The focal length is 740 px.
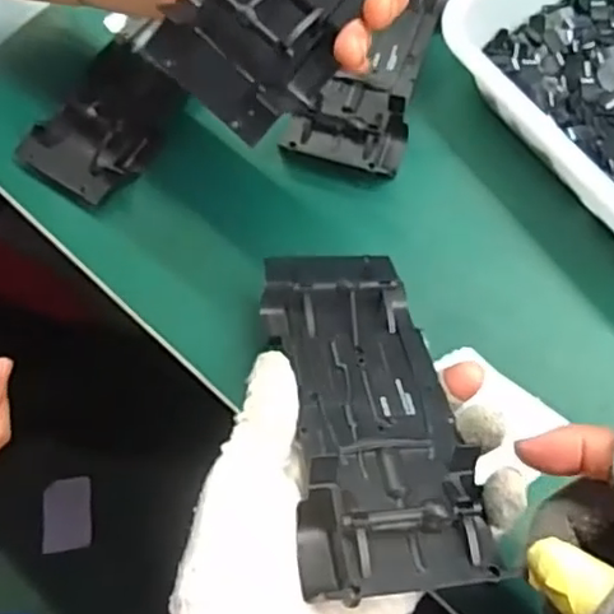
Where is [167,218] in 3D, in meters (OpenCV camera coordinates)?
(-0.088, -0.058, 0.472)

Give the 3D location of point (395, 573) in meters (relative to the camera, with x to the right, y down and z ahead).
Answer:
(0.031, 0.093, 0.272)

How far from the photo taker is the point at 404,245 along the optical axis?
455mm

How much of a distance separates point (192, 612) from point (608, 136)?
0.356 meters

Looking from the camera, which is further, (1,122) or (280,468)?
(1,122)

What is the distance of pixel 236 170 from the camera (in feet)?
1.564

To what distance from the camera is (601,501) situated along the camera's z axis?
0.291 meters

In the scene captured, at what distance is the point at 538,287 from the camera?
0.439m

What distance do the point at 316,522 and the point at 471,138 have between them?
0.898 ft

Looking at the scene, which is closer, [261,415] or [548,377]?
[261,415]

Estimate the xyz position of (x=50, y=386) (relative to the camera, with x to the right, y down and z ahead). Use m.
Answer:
(-0.371, 0.111, 1.108)

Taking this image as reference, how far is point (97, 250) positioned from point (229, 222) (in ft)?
0.273

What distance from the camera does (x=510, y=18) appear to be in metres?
0.471

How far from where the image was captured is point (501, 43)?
1.537 ft

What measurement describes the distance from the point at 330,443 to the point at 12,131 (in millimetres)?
324

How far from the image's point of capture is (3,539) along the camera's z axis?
1123 mm

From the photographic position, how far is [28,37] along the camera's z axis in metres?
0.521

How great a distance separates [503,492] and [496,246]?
19.0 cm

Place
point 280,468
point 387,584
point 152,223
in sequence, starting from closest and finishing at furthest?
point 387,584 < point 280,468 < point 152,223

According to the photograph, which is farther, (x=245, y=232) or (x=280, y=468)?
(x=245, y=232)

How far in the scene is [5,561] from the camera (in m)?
1.122

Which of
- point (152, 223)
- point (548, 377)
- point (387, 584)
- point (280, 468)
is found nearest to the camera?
point (387, 584)

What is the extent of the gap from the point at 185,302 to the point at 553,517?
24.2 centimetres
